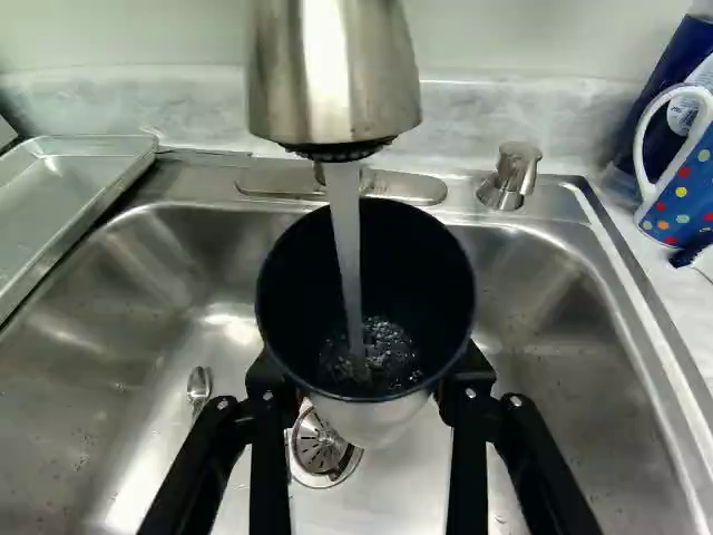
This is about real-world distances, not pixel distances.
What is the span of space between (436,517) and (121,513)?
374 mm

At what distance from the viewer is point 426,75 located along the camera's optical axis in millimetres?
311

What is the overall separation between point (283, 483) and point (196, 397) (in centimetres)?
37.8

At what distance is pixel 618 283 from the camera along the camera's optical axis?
24.9cm

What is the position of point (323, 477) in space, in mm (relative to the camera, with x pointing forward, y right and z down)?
(344, -55, 256)

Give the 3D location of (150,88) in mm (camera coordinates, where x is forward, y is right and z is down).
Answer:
(338, -280, -249)

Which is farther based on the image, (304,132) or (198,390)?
(198,390)

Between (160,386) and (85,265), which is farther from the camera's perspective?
(160,386)

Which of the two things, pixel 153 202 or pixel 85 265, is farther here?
pixel 153 202

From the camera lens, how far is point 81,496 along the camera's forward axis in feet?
0.937

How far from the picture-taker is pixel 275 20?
0.216 feet

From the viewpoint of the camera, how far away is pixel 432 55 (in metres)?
0.307

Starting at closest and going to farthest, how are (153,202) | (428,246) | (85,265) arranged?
(428,246), (85,265), (153,202)

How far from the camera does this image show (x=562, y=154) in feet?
1.141

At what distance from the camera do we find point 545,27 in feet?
0.904

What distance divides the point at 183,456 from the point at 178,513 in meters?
0.021

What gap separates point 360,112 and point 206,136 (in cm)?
41.7

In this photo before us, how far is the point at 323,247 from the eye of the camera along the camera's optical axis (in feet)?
0.456

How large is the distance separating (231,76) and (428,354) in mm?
394

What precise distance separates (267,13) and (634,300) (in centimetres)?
33.0

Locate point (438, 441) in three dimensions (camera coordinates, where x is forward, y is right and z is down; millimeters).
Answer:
(360, 97, 220)

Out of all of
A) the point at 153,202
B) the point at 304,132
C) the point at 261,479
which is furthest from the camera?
the point at 153,202

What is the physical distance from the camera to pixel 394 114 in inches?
2.78
